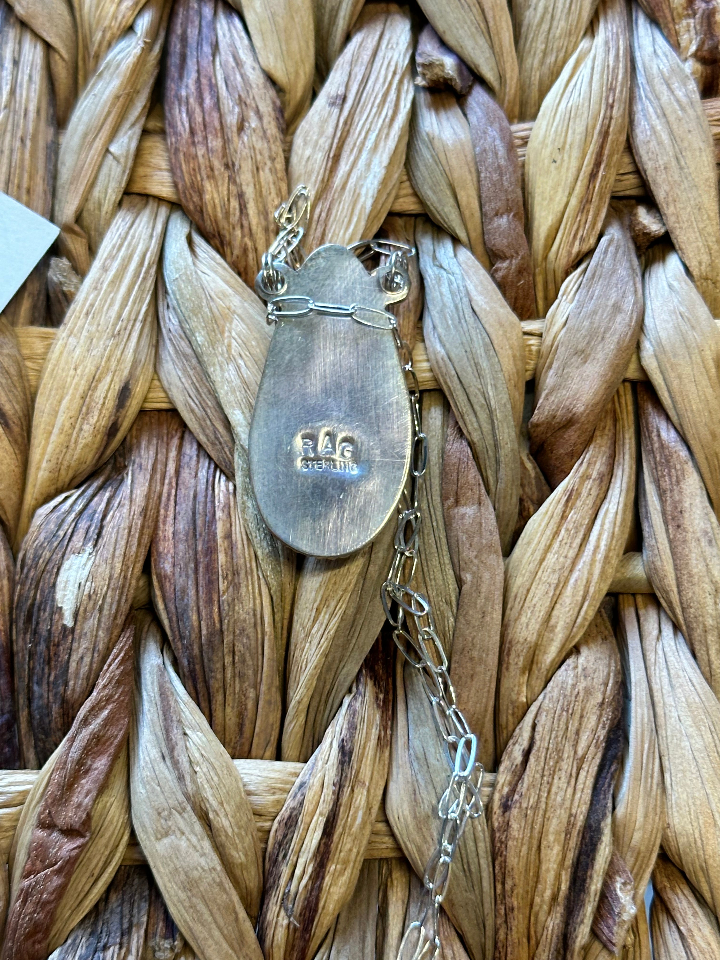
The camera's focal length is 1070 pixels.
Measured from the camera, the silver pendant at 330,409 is 13.1 cm away.
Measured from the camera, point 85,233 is 13.8 cm away.
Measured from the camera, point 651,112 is 14.0 cm away.
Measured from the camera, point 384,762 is 12.9 cm away.
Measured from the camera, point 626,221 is 14.1 cm away.
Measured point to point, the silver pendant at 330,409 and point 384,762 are 4.3 cm apart.
